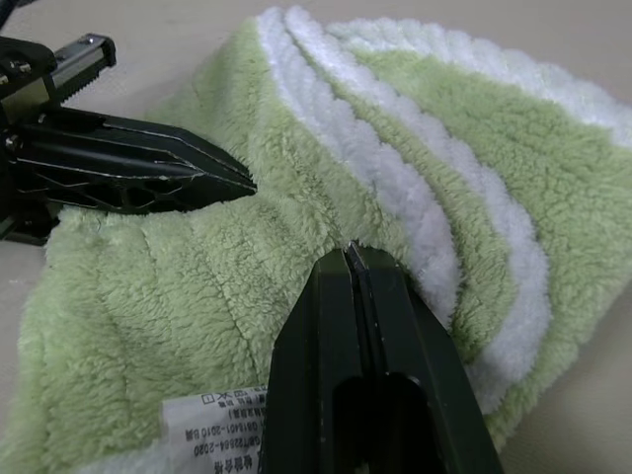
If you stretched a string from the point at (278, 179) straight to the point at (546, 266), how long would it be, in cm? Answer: 6.8 cm.
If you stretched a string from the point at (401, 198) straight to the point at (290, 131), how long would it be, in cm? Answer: 4.2 cm.
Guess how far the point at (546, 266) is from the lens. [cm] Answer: 7.7 cm.
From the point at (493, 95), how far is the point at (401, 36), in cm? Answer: 3.9 cm.
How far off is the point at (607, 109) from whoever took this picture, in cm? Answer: 8.6 cm.
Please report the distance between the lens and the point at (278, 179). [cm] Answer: 10.9 cm.
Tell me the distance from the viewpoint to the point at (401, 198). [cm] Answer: 8.8 cm.
